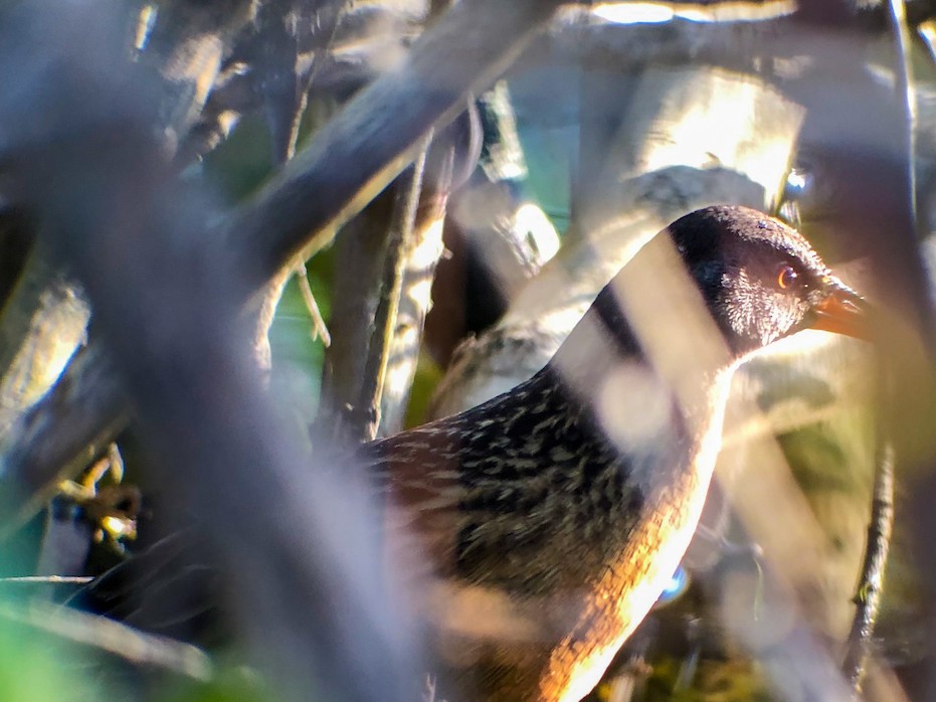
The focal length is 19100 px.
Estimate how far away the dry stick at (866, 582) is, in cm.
382.0
